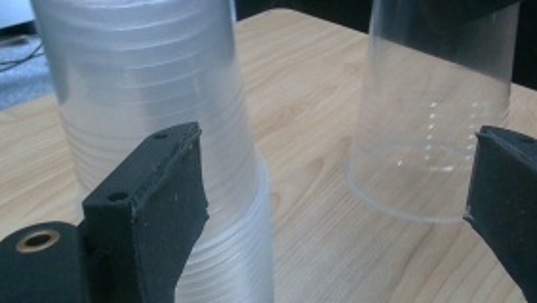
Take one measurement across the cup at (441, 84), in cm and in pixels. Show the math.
Real span ≈ 5.2 cm
Endpoints: (367, 73), (510, 95)
Span in pixels = √((510 - 367)² + (95 - 73)²) = 145 px
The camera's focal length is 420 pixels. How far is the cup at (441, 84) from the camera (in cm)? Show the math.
Depth = focal length × real span / span in pixels = 420 × 5.2 / 145 = 15.1 cm
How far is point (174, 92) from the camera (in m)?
0.11
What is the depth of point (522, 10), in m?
1.08
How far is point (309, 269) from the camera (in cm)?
23.8
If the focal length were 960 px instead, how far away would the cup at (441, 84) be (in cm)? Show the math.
Depth = focal length × real span / span in pixels = 960 × 5.2 / 145 = 34.4 cm
